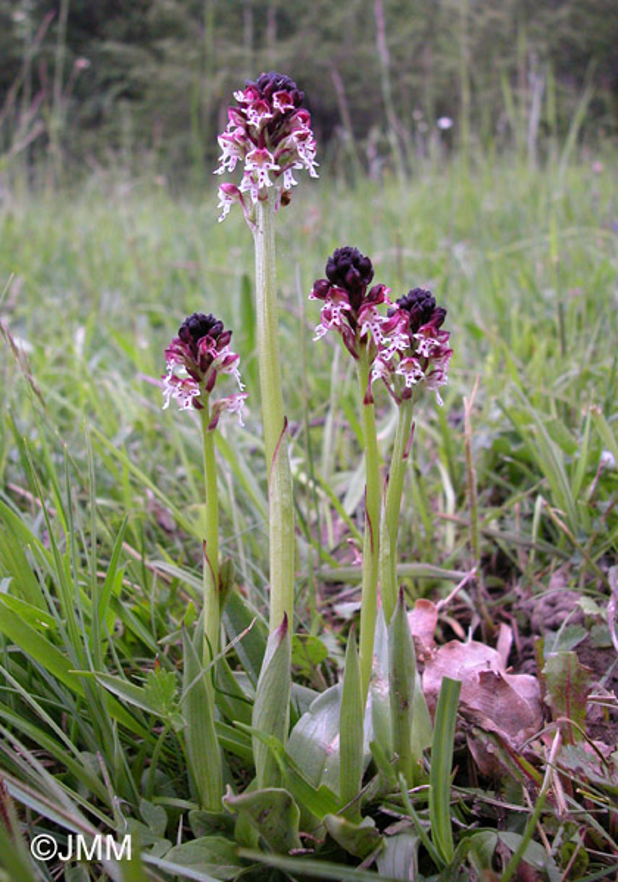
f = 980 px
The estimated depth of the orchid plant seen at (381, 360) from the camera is 23.0cm.
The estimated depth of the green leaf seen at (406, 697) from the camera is 23.3cm.
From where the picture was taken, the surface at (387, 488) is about 23.9cm away.
